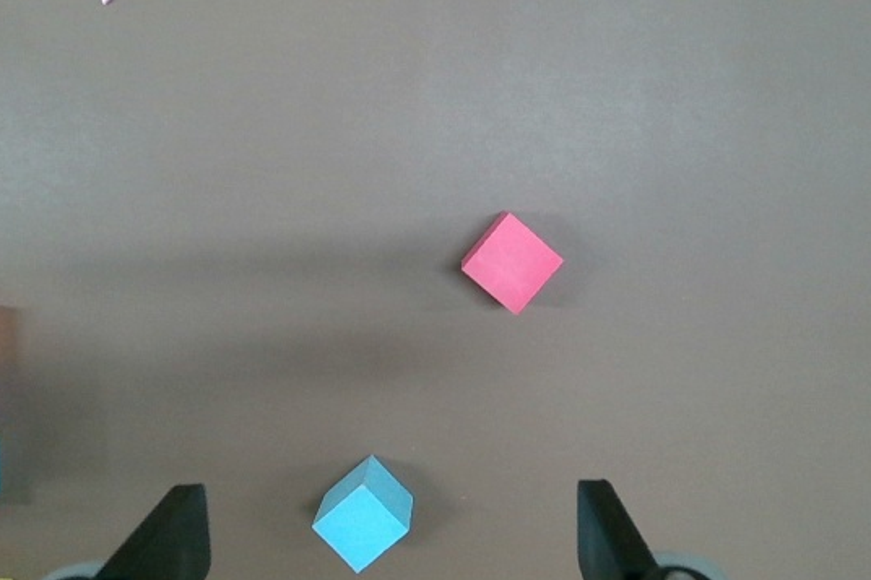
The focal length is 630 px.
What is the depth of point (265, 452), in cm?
59.1
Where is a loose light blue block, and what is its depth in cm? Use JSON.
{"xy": [363, 512], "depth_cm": 53.6}
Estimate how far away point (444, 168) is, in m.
0.555
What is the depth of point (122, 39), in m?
0.552
